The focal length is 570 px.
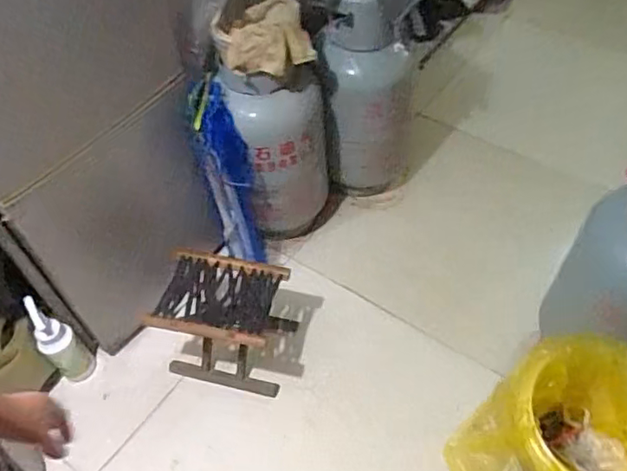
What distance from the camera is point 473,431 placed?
1179 mm

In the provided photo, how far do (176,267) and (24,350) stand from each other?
1.369 ft

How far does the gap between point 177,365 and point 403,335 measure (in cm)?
62.1

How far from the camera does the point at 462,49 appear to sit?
228.6 cm

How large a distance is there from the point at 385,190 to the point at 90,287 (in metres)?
0.94

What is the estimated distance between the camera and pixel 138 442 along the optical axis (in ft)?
4.74

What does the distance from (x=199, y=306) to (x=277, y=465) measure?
438mm

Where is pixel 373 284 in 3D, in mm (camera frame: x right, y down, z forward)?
(183, 148, 1739)

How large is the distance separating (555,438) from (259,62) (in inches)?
42.93

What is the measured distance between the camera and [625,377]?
1117 millimetres

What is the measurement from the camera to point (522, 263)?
1750 mm

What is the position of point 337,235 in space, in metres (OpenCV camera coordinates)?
(0.076, -0.001, 1.820)

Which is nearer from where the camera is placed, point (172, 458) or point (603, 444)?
point (603, 444)

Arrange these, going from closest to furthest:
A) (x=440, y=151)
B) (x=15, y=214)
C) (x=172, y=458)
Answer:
(x=15, y=214) < (x=172, y=458) < (x=440, y=151)

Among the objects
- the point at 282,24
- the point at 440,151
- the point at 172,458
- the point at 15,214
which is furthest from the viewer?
the point at 440,151

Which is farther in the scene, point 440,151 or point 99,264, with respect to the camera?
point 440,151

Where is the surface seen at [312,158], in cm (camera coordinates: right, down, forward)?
(-0.3, -20.3, 151.5)

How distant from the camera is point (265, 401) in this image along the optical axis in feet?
4.80

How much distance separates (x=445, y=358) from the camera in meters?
1.54

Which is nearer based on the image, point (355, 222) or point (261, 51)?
point (261, 51)

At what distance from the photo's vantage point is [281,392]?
1476mm

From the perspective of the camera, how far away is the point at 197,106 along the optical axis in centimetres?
131.0

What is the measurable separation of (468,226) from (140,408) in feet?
3.67
